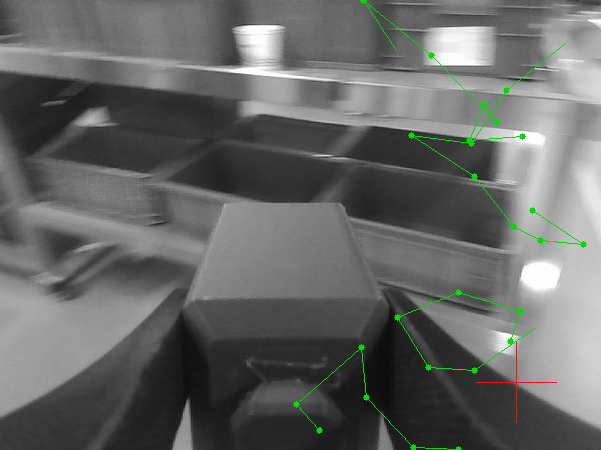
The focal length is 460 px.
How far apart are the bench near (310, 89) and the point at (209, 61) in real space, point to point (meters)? about 0.25 meters
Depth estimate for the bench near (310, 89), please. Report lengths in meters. about 0.91 meters
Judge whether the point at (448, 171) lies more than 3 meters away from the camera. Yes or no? no
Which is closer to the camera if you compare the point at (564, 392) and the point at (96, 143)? the point at (564, 392)
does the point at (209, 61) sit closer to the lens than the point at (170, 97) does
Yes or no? yes
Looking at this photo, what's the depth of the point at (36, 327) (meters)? about 1.60 meters
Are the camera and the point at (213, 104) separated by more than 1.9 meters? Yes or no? no
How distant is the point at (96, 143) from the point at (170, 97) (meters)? about 0.33 meters
